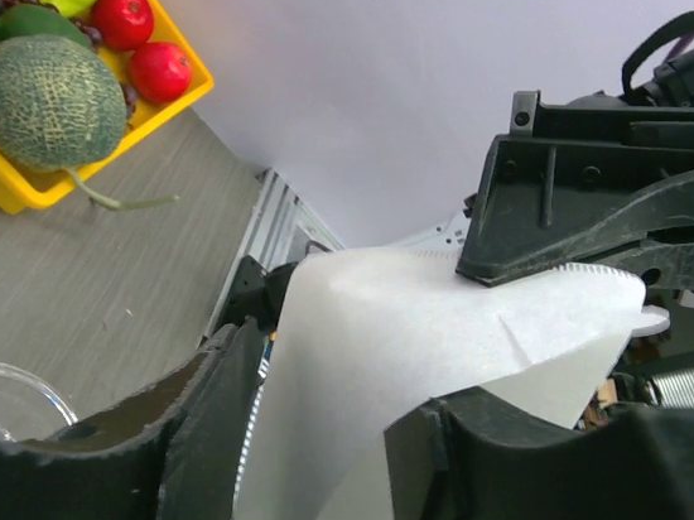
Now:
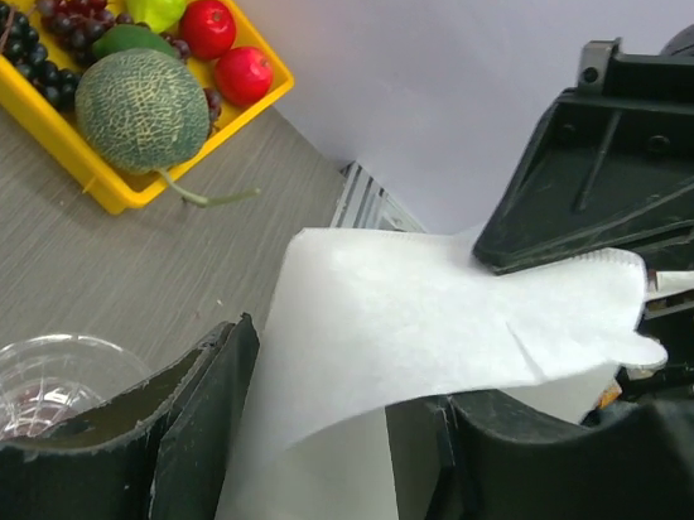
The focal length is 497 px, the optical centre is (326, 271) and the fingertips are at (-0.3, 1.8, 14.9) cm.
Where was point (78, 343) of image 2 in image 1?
out of view
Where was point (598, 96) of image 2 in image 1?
[531, 137]
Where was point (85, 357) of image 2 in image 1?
out of view
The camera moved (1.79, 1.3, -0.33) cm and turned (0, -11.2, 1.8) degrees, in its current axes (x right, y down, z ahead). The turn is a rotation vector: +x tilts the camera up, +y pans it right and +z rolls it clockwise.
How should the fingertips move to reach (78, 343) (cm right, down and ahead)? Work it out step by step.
Match in image 1: out of view, so can't triangulate
Estimated depth: about 25.9 cm
Right of the camera = (x - centre x) * depth / focal length = (78 - 326) * 25.9 / 497 = -12.9 cm
Down from the camera = (y - centre y) * depth / focal length = (343 - 271) * 25.9 / 497 = 3.8 cm
Offset = (right, down, depth) - fingertips = (-12.9, 3.8, 25.9) - (-0.3, 1.8, 14.9) = (-12.6, 2.0, 11.0) cm
Is that point where the fingertips would close? no
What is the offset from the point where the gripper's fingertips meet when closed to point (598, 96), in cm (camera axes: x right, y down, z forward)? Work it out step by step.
Match in image 1: (531, 137)
Lens distortion: small
Corrected for the turn = (531, 137) rotated by (0, 11.2, -1.8) degrees = (651, 114)
Disparity in x = 651 - 598 = 53 px
Pixels from centre = 651 - 326 = 325 px
Depth = (focal length * move right - pixels from centre * move ahead) / disparity = (497 * 1.79 - 325 * (-0.33)) / 53 = (889.63 - (-107.25)) / 53 = 996.88 / 53 = 18.8 cm
Right of the camera = (x - centre x) * depth / focal length = (598 - 326) * 18.8 / 497 = 10.3 cm
Down from the camera = (y - centre y) * depth / focal length = (96 - 271) * 18.8 / 497 = -6.6 cm
Offset = (right, down, depth) - fingertips = (10.3, -6.6, 18.8) - (-0.3, 1.8, 14.9) = (10.6, -8.4, 3.9) cm
Is that point where the fingertips would close? no
